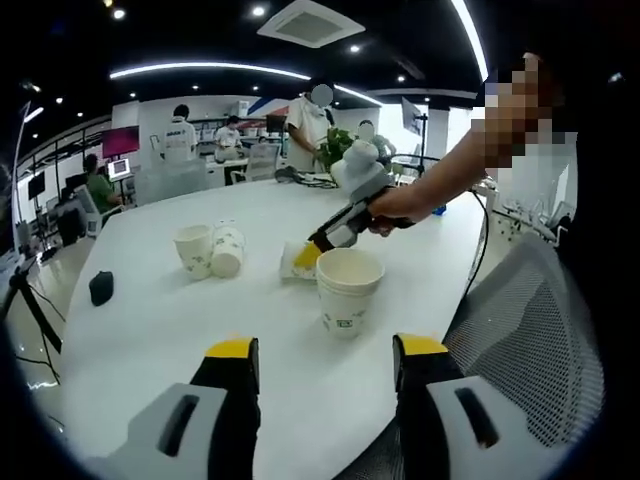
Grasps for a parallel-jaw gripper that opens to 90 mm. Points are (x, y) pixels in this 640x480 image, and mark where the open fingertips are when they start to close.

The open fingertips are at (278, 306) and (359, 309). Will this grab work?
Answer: No

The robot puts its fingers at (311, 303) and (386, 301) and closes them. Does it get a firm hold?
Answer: Yes

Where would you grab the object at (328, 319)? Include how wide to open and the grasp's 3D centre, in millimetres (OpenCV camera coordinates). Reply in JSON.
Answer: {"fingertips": [[308, 280], [386, 290]], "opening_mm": 90, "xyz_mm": [26, 51, 236]}

